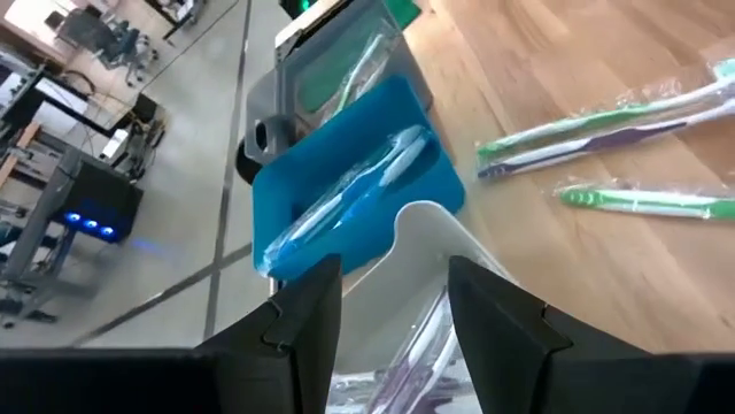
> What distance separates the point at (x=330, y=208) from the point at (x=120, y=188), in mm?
Roughly 3418 mm.
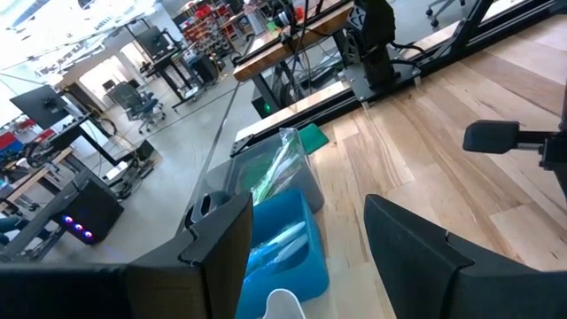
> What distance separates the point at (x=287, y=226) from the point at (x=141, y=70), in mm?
Roughly 5351 mm.
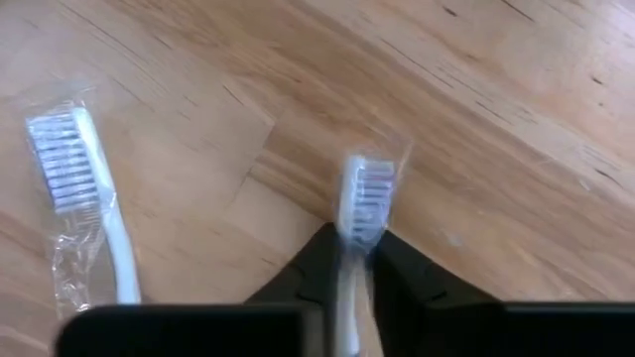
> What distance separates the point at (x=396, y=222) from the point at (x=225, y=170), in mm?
Roughly 59 mm.
